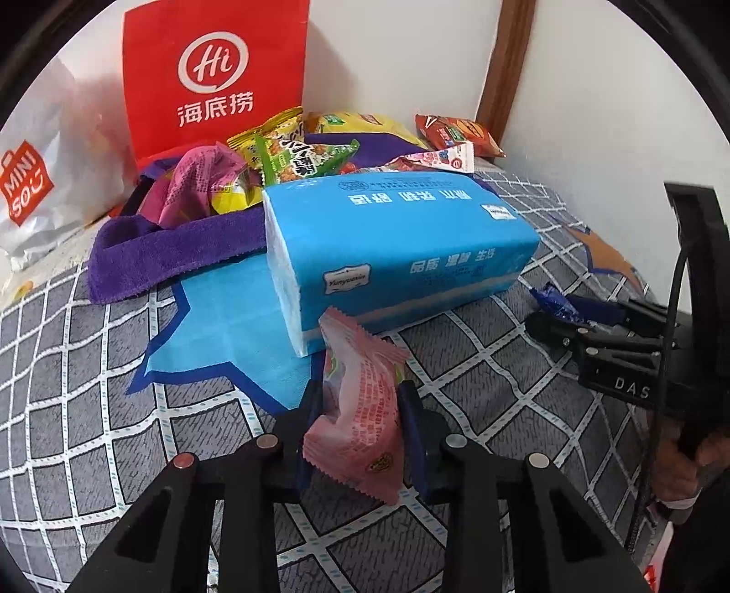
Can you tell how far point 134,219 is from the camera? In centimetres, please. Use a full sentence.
Looking through the camera, point 134,219 is about 16.9 cm away.
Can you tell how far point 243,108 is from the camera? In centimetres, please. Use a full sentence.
The range from the camera to point 243,108 is 25.0 cm.
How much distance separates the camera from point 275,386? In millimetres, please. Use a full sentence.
In camera coordinates, point 275,386 has a depth of 128 mm.
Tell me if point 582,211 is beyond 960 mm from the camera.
No.
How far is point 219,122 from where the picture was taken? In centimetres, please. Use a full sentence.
The z-distance from the camera to point 219,122 is 25.0 cm.
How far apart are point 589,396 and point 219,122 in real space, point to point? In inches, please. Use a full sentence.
The distance separating point 589,396 and point 219,122 is roughly 17.5 in.
